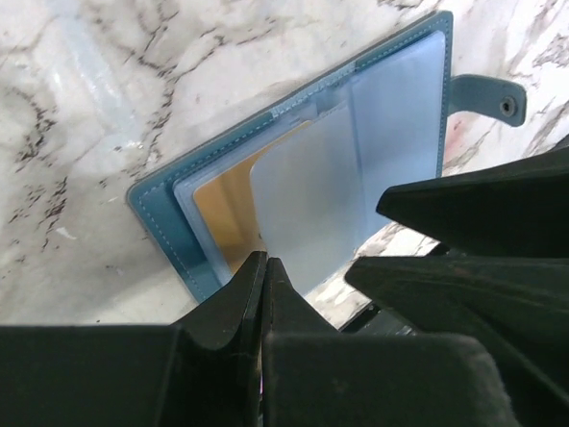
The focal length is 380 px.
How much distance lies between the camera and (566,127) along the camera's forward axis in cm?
35.8

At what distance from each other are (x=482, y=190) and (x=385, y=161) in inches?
2.35

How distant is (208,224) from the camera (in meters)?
0.143

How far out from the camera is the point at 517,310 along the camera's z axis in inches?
4.01

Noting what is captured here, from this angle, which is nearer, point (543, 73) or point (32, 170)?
point (32, 170)

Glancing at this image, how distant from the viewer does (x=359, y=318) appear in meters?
0.300

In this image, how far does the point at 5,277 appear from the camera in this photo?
111mm

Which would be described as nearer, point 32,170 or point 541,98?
point 32,170

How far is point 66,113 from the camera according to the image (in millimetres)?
101

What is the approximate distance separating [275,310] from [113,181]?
6.8 cm

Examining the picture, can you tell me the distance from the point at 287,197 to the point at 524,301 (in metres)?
0.094

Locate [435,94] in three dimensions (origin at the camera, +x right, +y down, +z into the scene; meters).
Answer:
(0.077, -0.061, 0.193)

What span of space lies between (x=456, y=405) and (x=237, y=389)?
40 mm

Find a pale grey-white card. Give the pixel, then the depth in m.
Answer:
[330,189], 0.177 m

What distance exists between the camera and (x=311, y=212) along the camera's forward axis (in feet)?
0.576

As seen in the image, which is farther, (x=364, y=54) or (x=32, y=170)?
(x=364, y=54)

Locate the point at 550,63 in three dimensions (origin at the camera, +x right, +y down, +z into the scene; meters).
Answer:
(0.190, -0.107, 0.270)

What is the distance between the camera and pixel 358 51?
15.4 cm
